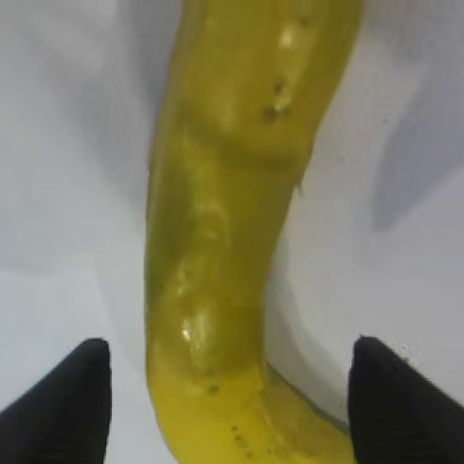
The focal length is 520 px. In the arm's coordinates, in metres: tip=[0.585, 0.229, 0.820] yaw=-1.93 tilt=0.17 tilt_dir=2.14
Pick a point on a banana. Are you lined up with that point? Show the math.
Banana: at (258, 64)
Where the gripper would land: (229, 373)
Gap right in the picture ≈ 0.004 m
Gap up in the picture ≈ 0.069 m
Picture right, in the arm's axes = (cos(yaw), sin(yaw)) = (cos(-1.93), sin(-1.93)) = (-0.352, -0.936)
Picture up, in the arm's axes = (-sin(yaw), cos(yaw)) = (0.936, -0.352)
Move = gap right × picture right + gap up × picture up = 0.004 × (-0.352, -0.936) + 0.069 × (0.936, -0.352) = (0.063, -0.028) m
Goal = tip + move = (0.585, 0.229) + (0.063, -0.028) = (0.648, 0.201) m
Distance to move = √(0.063² + (-0.028)²) = 0.069 m
Lined up (within 0.02 m)? 0.069 ≥ 0.02, so no
